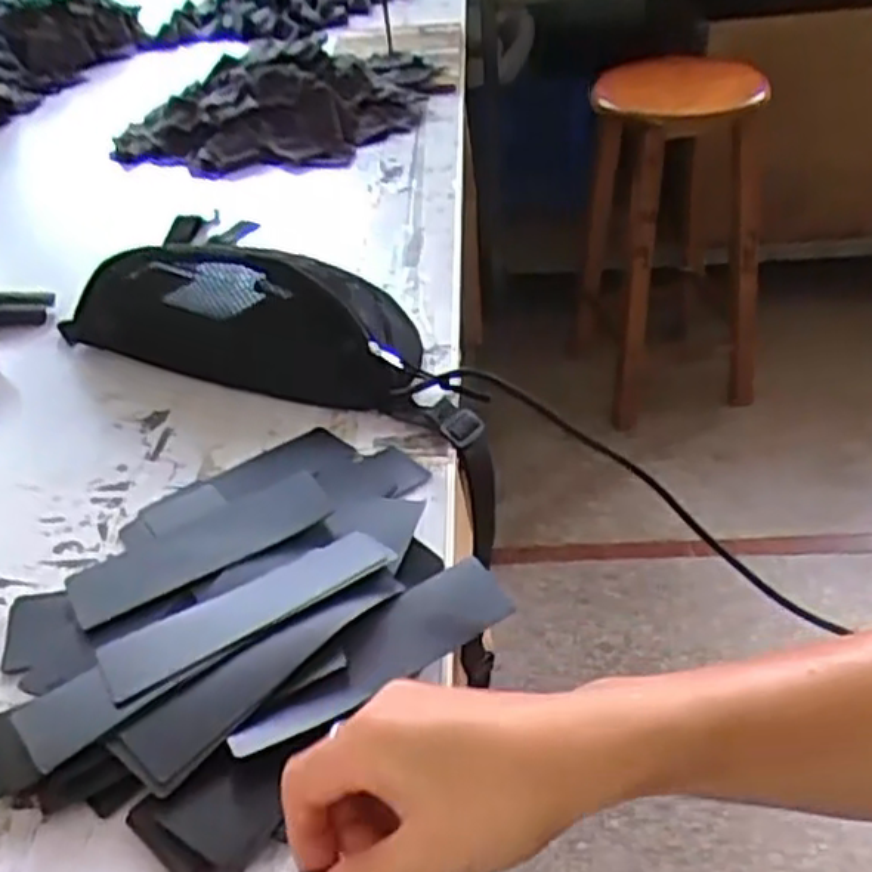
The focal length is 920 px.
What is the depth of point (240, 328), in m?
0.649
